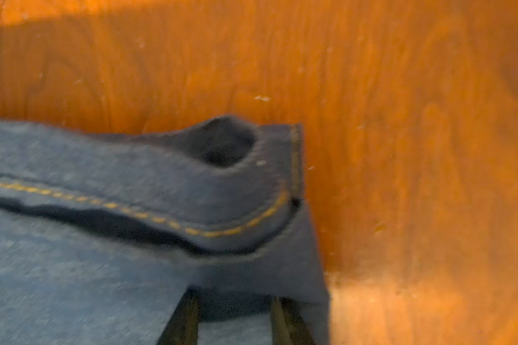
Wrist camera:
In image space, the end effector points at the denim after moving down.
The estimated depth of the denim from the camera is 11.2cm.
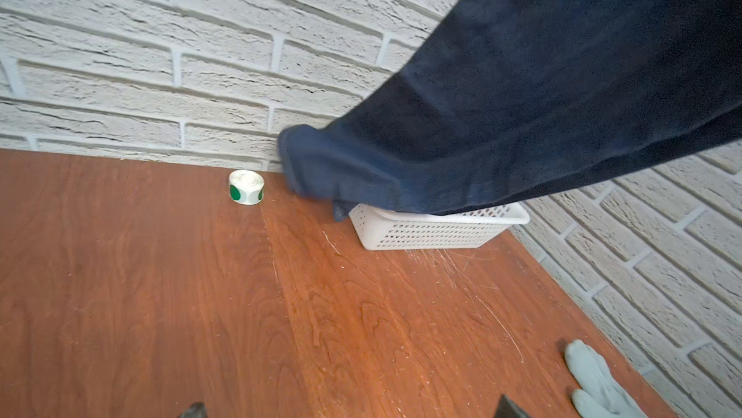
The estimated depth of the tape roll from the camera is 46.8cm.
